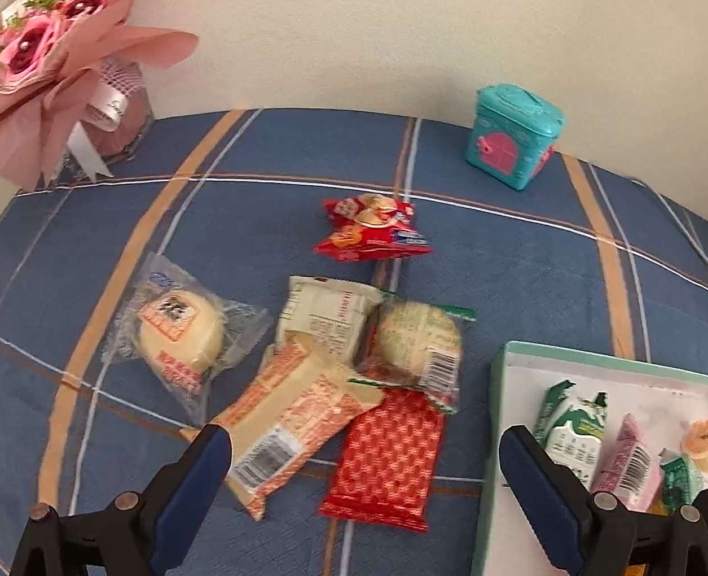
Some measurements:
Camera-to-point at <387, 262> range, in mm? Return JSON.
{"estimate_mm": 258}
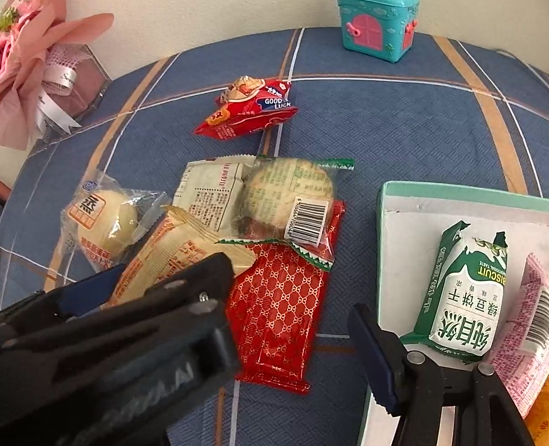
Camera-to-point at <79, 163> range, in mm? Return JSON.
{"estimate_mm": 273}
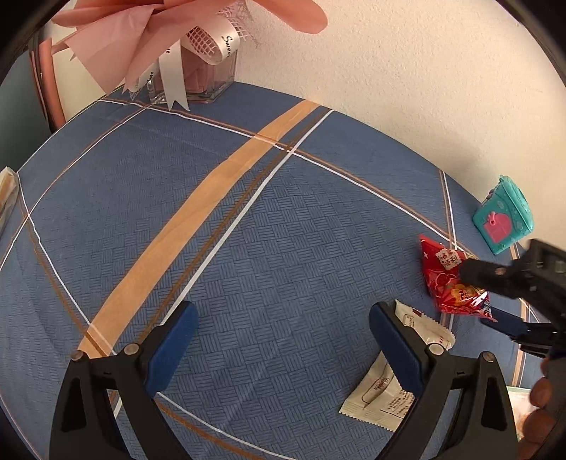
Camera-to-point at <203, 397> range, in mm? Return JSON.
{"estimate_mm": 95}
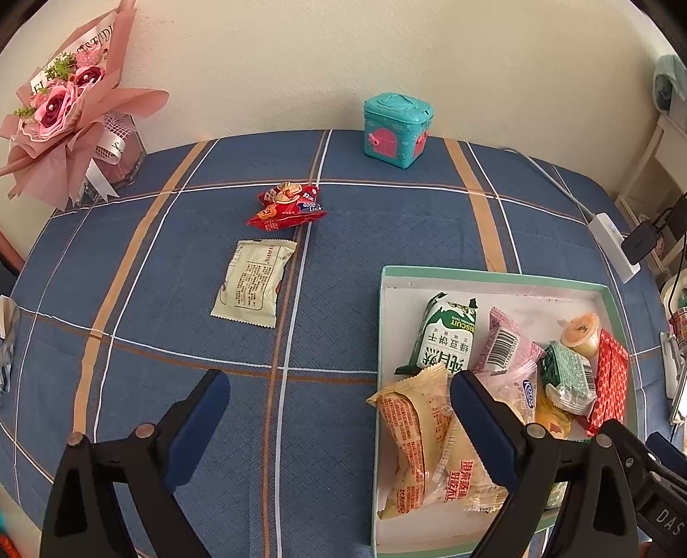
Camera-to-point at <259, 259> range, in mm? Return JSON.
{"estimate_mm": 251}
